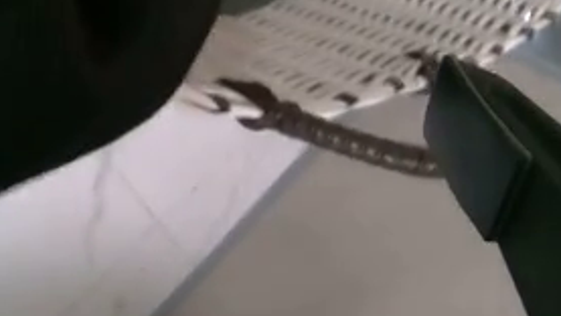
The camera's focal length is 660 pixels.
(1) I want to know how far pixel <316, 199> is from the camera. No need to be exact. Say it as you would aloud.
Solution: one hundred eleven centimetres
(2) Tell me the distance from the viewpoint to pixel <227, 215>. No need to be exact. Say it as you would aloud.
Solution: one hundred nine centimetres
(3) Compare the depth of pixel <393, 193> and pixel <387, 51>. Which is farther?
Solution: pixel <393, 193>
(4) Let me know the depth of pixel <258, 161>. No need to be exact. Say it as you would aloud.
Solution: one hundred nine centimetres
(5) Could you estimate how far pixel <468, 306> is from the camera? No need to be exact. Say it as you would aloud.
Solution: ninety-eight centimetres
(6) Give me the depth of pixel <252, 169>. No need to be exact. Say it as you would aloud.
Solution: one hundred eight centimetres
